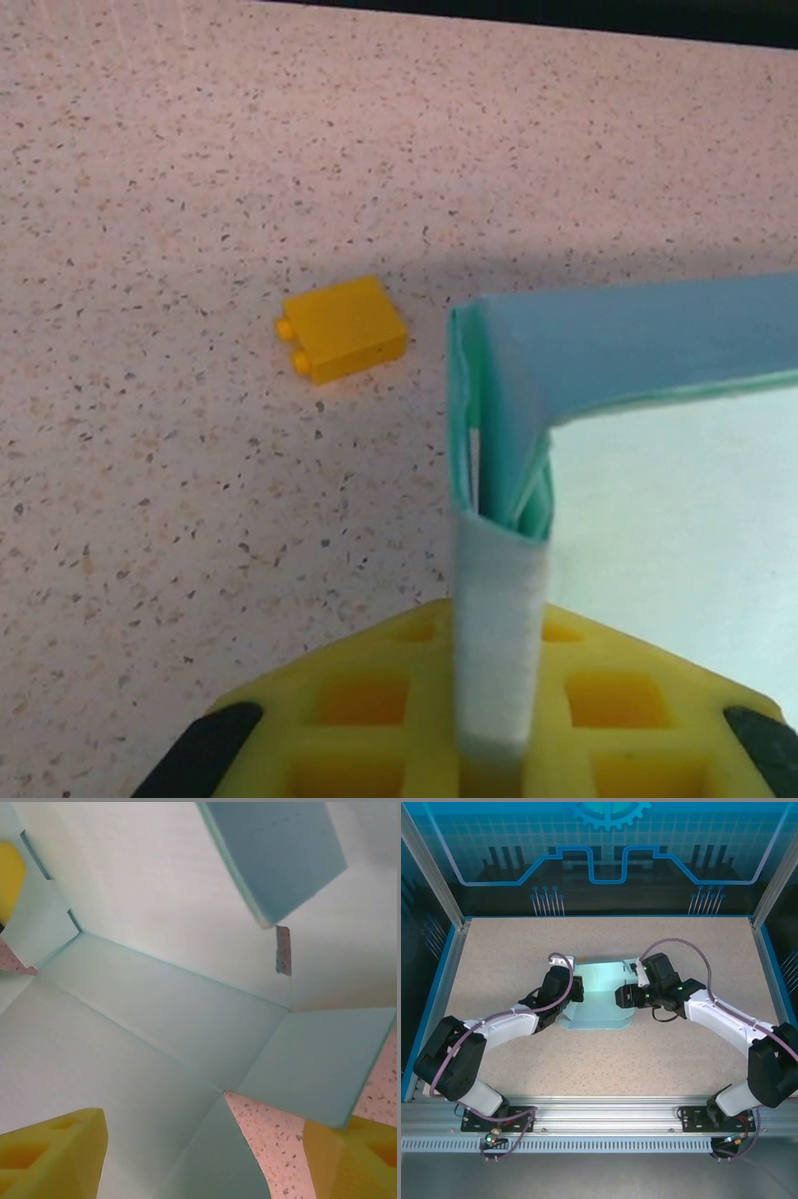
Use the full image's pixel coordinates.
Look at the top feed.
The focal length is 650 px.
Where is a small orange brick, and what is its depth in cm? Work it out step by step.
Location: (343, 330)
Endpoints: (289, 347), (396, 310)
Span in the image = sqrt((396 - 289)**2 + (347 - 310)**2) = 113 px
Actual span ~ 4.2 cm
Distance = focal length * actual span / span in the image = 650 * 4.2 / 113 = 24.2 cm
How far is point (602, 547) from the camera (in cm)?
9.5
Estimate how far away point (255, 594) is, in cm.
20.3
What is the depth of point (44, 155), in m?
0.277
